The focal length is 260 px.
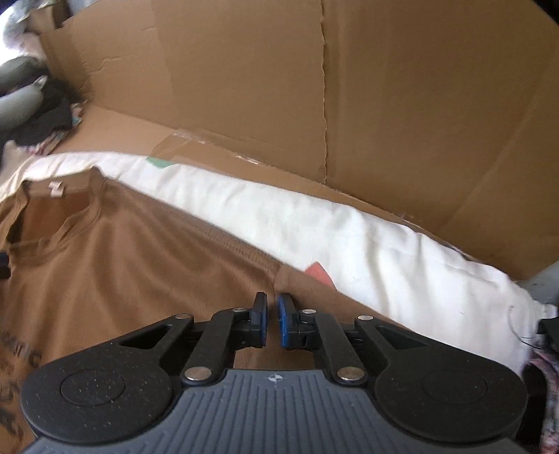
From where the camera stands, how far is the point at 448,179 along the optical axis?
0.482ft

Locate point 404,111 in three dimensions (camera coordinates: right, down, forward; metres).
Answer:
(0.078, -0.075, 0.131)

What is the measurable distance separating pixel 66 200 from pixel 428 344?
13.11 inches

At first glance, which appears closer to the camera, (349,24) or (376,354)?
(376,354)

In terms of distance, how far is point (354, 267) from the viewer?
0.570 feet

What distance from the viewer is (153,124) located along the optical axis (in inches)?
12.78

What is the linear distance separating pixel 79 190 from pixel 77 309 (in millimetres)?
139

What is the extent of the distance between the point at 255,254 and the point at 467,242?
174 mm

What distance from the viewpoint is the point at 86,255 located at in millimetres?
189

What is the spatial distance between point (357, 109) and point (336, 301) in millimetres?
122

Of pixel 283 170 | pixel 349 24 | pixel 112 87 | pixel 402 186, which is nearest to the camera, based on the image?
pixel 349 24

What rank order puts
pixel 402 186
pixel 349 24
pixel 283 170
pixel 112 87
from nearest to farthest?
pixel 349 24 → pixel 402 186 → pixel 283 170 → pixel 112 87

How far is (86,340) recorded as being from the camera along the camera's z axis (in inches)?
5.71

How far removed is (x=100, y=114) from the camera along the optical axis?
37.7cm

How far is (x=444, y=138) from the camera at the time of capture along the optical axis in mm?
127

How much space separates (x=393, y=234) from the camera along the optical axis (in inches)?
7.18

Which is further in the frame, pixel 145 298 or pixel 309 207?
pixel 309 207

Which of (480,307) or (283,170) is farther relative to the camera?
(283,170)

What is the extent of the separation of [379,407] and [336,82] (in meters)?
0.170

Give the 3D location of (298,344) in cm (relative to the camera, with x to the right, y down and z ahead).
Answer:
(0.9, 4.2, 9.2)

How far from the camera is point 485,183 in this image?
12.7cm

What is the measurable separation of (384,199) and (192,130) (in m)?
0.230

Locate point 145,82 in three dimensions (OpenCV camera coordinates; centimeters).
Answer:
(-17.1, -19.9, 26.8)
